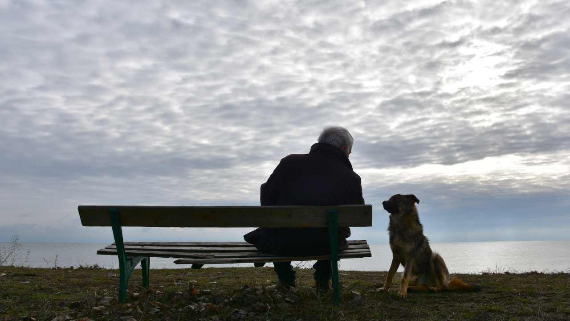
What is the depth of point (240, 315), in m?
4.297
